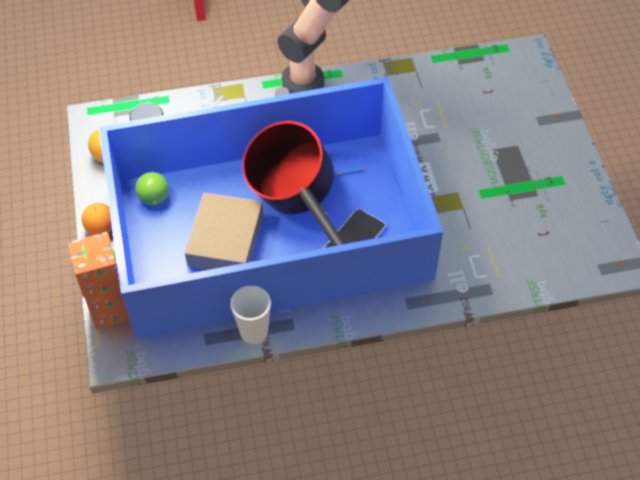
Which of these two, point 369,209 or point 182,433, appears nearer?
point 369,209

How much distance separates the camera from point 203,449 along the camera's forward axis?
2509 mm

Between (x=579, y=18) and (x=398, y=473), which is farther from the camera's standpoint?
(x=579, y=18)

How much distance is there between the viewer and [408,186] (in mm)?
2078

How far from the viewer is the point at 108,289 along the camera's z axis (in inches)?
74.87

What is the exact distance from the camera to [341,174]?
2198 mm

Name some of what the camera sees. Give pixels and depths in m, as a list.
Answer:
- pot (289, 170): 2.167 m
- cup (251, 307): 1.966 m

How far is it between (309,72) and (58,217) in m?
0.996

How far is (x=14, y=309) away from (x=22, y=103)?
734 millimetres

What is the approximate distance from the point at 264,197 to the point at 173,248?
8.55 inches

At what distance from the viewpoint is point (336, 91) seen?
2.116m

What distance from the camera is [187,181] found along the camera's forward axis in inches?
86.43

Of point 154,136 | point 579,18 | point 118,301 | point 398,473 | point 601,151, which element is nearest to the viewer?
point 118,301

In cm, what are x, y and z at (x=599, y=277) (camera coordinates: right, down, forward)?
(55.9, 7.5, 205.7)

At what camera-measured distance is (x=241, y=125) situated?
2.137 metres

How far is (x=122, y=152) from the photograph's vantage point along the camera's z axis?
212.3cm

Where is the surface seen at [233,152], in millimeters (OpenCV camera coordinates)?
(-185, -187, 2202)

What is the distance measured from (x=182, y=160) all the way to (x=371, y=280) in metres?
0.499
